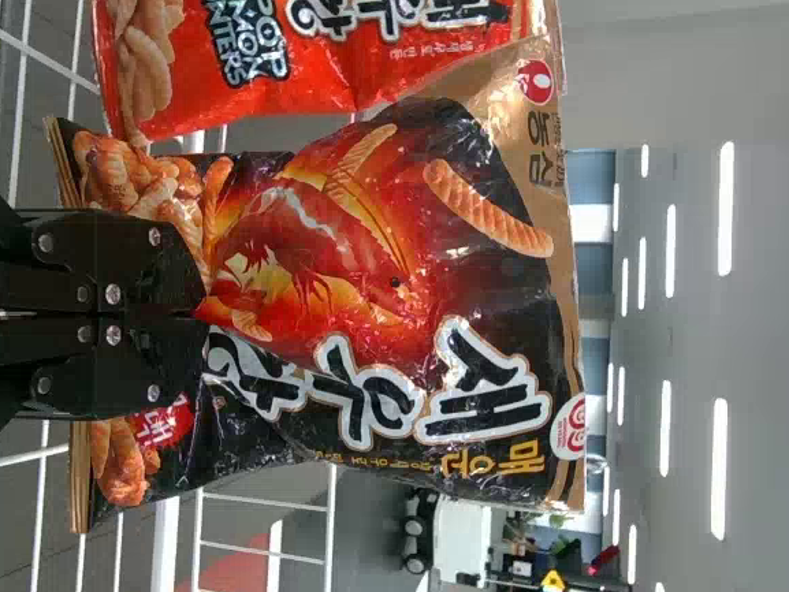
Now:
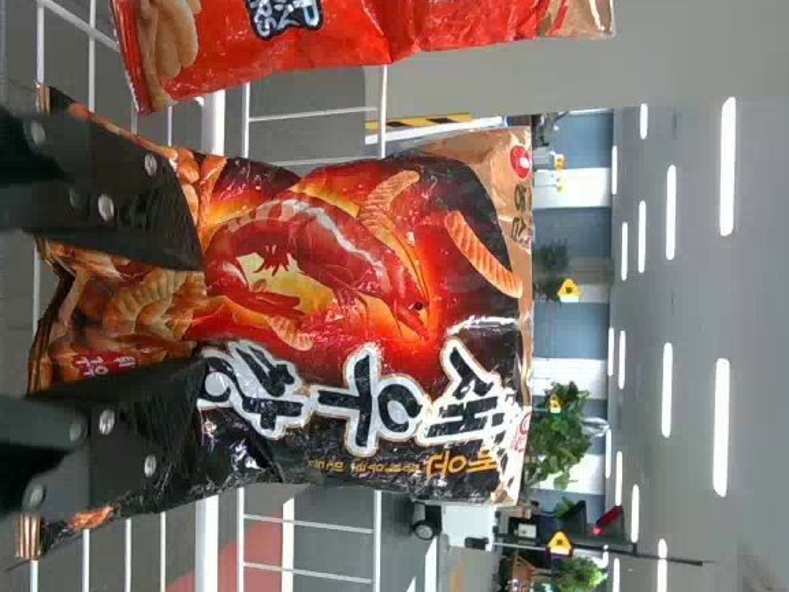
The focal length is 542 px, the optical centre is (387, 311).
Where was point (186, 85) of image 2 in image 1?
[160, 126]
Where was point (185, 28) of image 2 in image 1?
[160, 75]
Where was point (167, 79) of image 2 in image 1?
[142, 121]
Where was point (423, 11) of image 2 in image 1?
[385, 67]
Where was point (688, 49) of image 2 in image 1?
[681, 95]
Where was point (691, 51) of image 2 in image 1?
[684, 96]
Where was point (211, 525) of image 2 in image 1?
[169, 550]
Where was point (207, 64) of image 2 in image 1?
[180, 109]
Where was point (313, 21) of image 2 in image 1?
[281, 72]
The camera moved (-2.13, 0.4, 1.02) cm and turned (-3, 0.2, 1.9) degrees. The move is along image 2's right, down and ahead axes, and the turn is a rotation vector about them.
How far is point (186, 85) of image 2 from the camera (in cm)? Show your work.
Same point in image 1: (160, 126)
Lens distortion: small
Corrected for the turn = (160, 126) rotated by (3, -0.2, -1.9) degrees = (147, 101)
Shift in x = 147 - 186 = -39 px
Pixels from centre = 147 - 387 = -240 px
Depth = (focal length * move right - pixels from centre * move ahead) / shift = (542 * (-2.13) - (-240) * 1.02) / (-39) = (-1154.46 - (-244.8)) / (-39) = -909.66 / (-39) = 23.3 cm
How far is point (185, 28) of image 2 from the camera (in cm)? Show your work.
Same point in image 1: (160, 75)
Lens distortion: small
Corrected for the turn = (160, 75) rotated by (3, -0.2, -1.9) degrees = (144, 48)
Shift in x = 144 - 185 = -41 px
Pixels from centre = 144 - 387 = -243 px
Depth = (focal length * move right - pixels from centre * move ahead) / shift = (542 * (-2.13) - (-243) * 1.02) / (-41) = (-1154.46 - (-247.86)) / (-41) = -906.6 / (-41) = 22.1 cm
